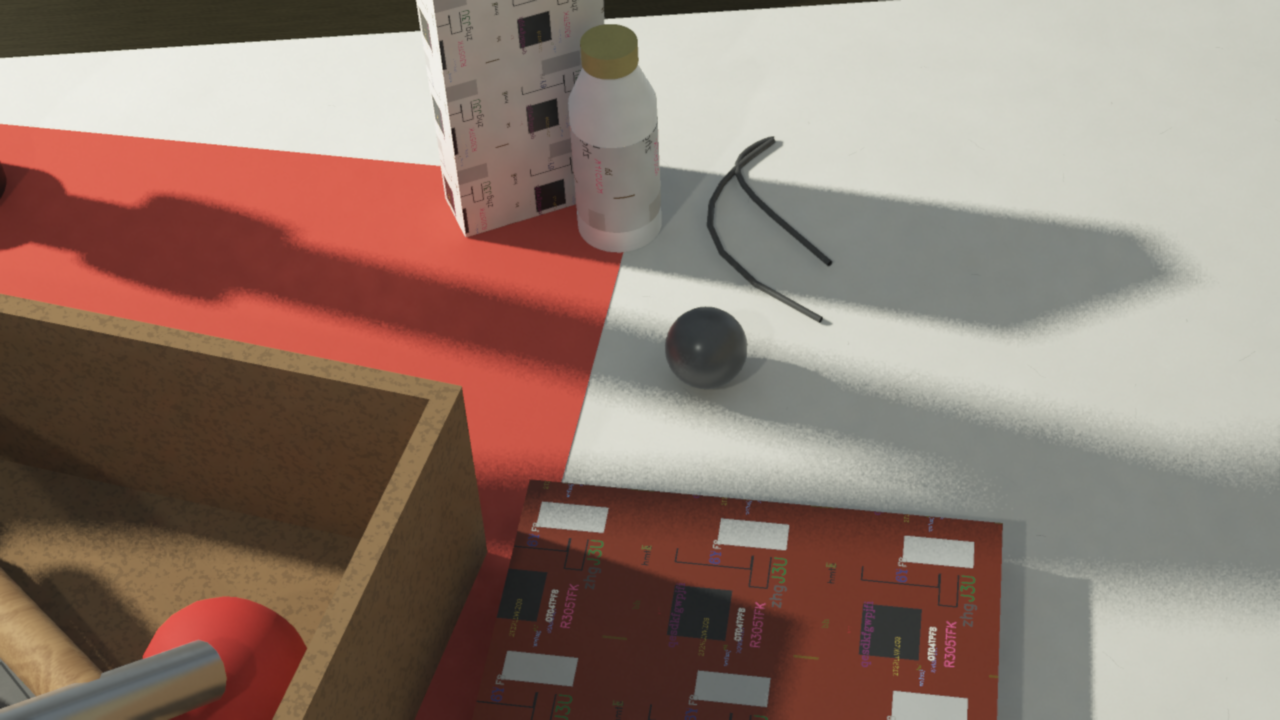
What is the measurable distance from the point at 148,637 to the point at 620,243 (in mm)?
337

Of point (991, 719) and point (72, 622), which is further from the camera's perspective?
point (72, 622)

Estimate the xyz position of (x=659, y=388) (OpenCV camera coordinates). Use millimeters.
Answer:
(10, 15, 1023)

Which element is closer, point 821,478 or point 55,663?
point 55,663

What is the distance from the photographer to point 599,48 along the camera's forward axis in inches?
39.80

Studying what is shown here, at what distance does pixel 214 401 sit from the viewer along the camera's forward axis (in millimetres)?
909

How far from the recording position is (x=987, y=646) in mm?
875

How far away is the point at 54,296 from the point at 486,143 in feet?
0.837

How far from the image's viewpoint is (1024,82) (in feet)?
3.874

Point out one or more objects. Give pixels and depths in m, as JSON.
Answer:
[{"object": "ball", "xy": [706, 347], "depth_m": 0.990}]

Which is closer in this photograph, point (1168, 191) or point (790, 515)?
point (790, 515)

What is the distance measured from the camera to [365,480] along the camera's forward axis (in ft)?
3.018

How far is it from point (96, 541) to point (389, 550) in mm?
222

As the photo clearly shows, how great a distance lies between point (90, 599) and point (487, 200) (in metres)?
0.310

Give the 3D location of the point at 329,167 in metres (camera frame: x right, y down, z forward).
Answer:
(-0.182, -0.113, 1.150)

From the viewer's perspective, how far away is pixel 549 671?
875mm

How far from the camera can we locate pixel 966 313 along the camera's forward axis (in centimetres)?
105.1

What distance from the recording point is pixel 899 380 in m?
1.020
